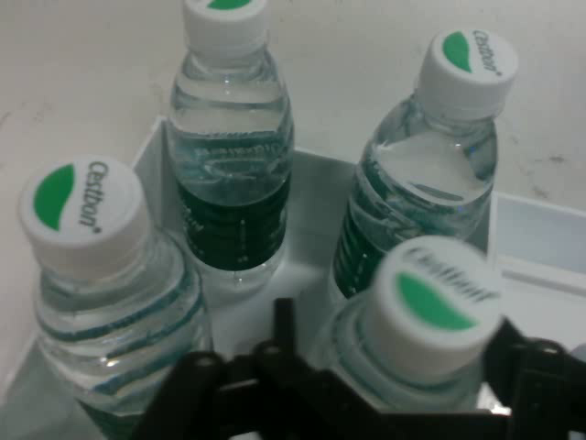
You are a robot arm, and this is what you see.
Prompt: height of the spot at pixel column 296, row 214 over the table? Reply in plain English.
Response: The spot at pixel column 296, row 214 is 0.9 inches above the table.

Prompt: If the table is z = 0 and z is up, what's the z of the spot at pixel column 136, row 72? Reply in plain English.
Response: Measured up from the table, the spot at pixel column 136, row 72 is at 0.0 inches.

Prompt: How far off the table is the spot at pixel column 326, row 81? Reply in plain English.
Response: The spot at pixel column 326, row 81 is 0.0 inches above the table.

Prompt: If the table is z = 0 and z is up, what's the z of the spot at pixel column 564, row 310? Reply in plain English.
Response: The spot at pixel column 564, row 310 is 3.1 inches above the table.

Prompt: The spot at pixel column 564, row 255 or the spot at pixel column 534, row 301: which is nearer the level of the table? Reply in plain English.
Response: The one that's lower is the spot at pixel column 564, row 255.

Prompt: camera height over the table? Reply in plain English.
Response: The lens's height over the table is 12.3 inches.

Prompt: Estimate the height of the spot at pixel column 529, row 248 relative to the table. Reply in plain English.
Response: The spot at pixel column 529, row 248 is 2.0 inches above the table.

